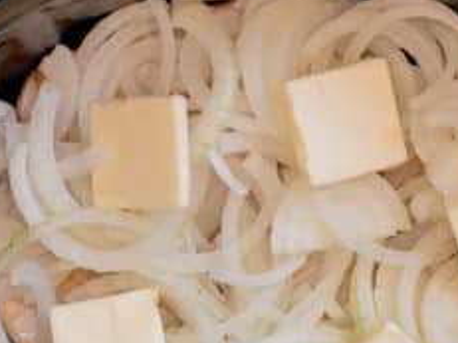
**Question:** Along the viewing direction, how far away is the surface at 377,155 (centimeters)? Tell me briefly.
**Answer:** About 65.5 cm from the camera.

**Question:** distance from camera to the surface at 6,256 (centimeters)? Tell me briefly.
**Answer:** It's roughly 65.8 cm from the lens.

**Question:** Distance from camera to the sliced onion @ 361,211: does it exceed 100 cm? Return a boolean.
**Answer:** false

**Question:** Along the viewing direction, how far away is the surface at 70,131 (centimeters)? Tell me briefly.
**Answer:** The camera is 67.6 cm from the surface at 70,131.

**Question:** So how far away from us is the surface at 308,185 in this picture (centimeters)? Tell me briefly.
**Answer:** That's 66.3 cm.

